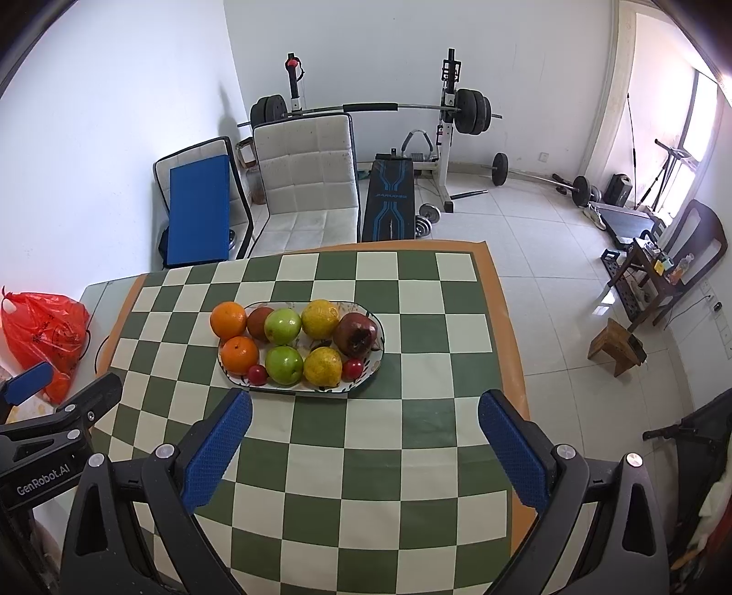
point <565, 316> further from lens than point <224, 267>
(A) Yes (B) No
A
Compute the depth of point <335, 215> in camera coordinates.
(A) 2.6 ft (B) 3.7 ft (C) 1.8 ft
B
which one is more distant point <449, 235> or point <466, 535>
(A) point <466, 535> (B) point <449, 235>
B
